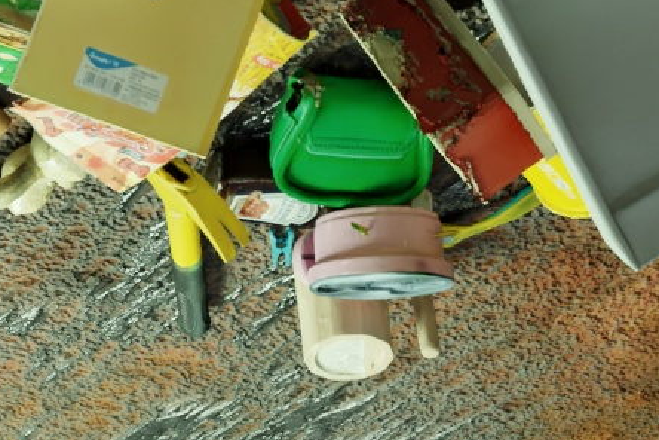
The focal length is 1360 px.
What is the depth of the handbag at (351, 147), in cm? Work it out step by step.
Endpoints: (268, 150), (433, 150)
True span: about 13.0 cm
Span in pixels = 433 - 268 = 165 px
Distance = focal length * true span / span in pixels = 1360 * 13.0 / 165 = 107.2 cm
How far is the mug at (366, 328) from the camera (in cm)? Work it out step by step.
Endpoints: (299, 327), (439, 349)
True span: about 12.7 cm
Span in pixels = sqrt((439 - 299)^2 + (349 - 327)^2) = 142 px
Distance = focal length * true span / span in pixels = 1360 * 12.7 / 142 = 121.6 cm
